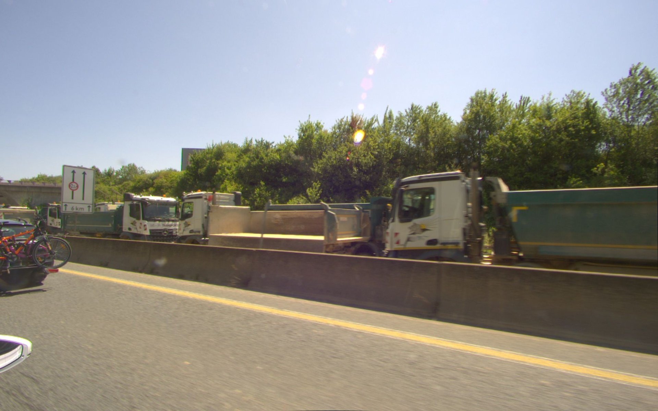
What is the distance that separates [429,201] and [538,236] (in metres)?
2.32

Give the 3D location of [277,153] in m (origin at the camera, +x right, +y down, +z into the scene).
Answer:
(-6.94, -7.48, 45.10)

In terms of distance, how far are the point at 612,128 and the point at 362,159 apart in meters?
20.0

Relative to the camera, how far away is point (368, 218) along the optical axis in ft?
42.7

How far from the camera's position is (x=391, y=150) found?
126ft

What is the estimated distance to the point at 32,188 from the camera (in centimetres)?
7461

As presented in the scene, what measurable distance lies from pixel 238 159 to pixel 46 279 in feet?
152

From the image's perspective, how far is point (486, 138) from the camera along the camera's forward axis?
3129 cm

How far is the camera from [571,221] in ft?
21.6

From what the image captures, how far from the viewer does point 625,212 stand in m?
6.18

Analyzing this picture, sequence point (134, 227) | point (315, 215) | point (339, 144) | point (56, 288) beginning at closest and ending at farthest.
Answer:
point (56, 288)
point (315, 215)
point (134, 227)
point (339, 144)

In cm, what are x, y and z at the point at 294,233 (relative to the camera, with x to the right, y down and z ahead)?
(-153, 91, 1483)

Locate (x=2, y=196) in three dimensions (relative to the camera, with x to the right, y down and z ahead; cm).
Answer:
(-7652, -352, 7876)

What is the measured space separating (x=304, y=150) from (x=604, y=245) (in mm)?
36421

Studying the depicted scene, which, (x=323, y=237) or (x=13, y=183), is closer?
(x=323, y=237)

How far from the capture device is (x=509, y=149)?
1086 inches

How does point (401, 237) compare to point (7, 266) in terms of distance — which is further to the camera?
point (401, 237)

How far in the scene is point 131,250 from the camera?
1002 cm

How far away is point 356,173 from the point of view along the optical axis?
114 feet

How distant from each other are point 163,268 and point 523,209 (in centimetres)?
880

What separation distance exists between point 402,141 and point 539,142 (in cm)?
1511

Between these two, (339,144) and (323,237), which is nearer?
(323,237)

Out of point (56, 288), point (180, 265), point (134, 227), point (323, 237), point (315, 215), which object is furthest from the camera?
point (134, 227)
